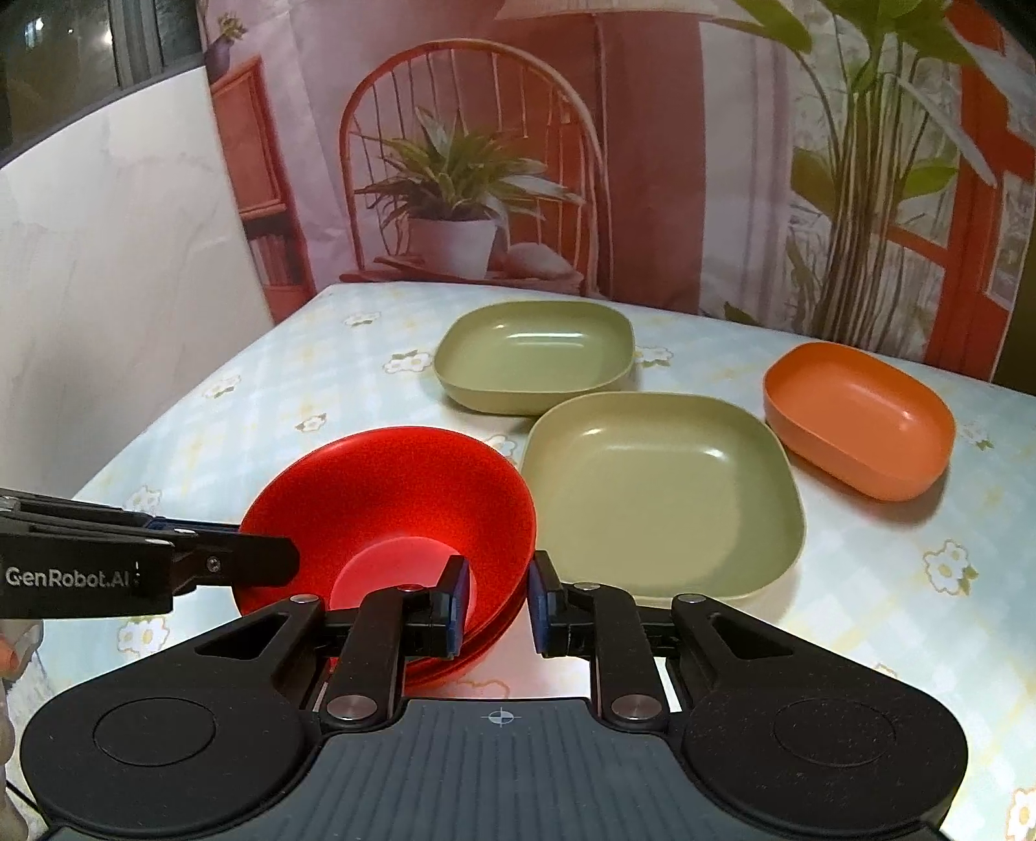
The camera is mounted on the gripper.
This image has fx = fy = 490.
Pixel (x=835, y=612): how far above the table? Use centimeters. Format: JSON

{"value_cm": 0.0}

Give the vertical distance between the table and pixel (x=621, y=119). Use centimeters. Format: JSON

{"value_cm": 18.1}

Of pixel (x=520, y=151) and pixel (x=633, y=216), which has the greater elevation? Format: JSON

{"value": "pixel (x=520, y=151)"}

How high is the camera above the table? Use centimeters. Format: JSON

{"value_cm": 19.5}

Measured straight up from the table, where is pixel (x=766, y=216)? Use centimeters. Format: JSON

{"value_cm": 9.0}

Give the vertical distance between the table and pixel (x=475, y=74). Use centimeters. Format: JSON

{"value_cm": 24.8}

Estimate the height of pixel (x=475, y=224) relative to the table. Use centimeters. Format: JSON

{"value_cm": 5.2}

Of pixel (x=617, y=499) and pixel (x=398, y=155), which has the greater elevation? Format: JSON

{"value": "pixel (x=398, y=155)"}

